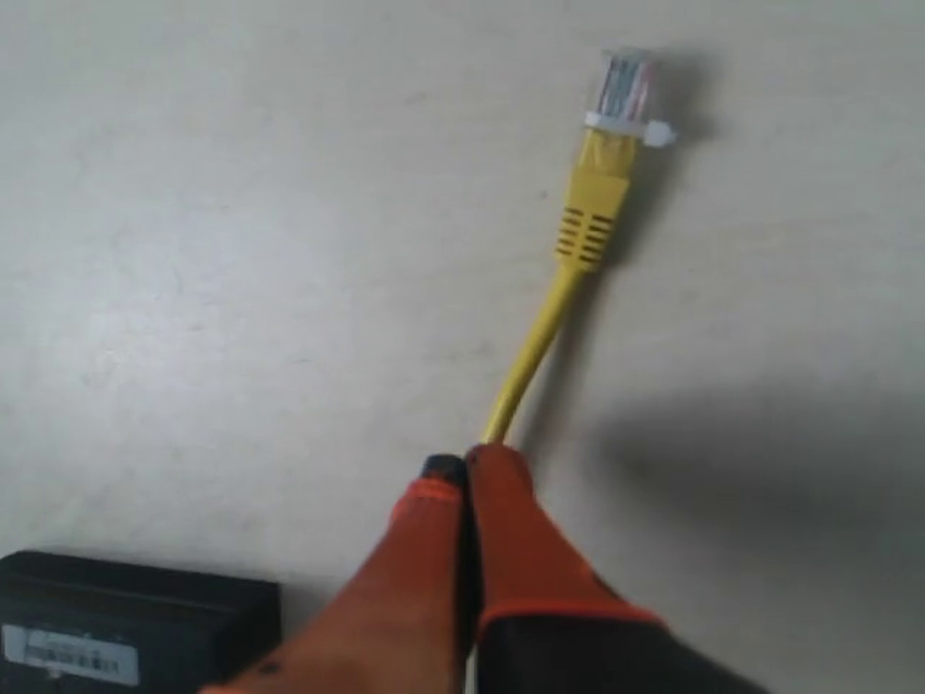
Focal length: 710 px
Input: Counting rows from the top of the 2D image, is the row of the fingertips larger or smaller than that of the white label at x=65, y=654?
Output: smaller
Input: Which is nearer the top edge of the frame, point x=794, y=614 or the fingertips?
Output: the fingertips
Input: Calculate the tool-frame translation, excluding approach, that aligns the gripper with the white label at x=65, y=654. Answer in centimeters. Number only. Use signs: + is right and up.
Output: [-8.8, -5.2]
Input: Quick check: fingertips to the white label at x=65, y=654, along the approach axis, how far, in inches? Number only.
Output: 0.9
